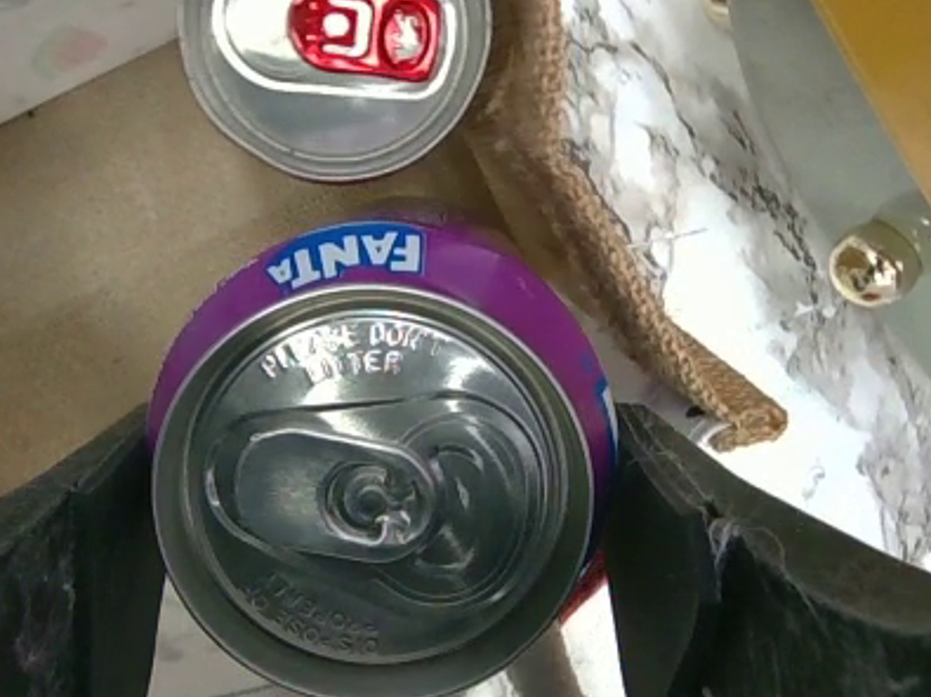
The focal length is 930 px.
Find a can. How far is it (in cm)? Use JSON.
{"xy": [338, 5], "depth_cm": 14.9}
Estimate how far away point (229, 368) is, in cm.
11.2
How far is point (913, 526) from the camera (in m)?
0.331
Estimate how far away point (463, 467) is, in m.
0.113
